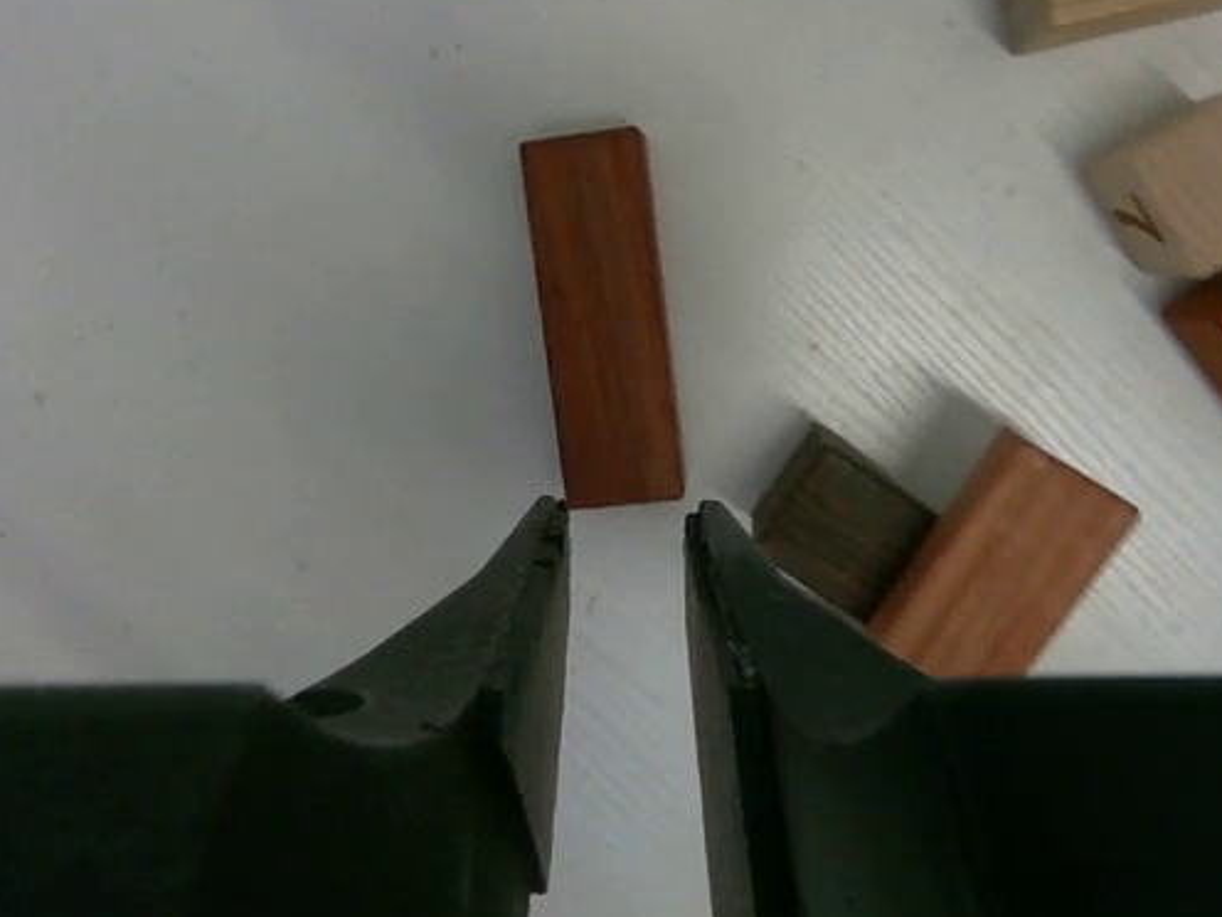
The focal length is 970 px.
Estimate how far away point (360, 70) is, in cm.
24.0
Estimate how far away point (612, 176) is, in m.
0.223
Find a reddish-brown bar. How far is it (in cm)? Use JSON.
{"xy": [590, 188], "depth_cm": 22.4}
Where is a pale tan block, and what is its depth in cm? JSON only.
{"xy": [1213, 181], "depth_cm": 19.6}
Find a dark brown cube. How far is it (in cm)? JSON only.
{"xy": [836, 521], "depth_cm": 21.2}
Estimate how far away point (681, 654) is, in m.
0.250
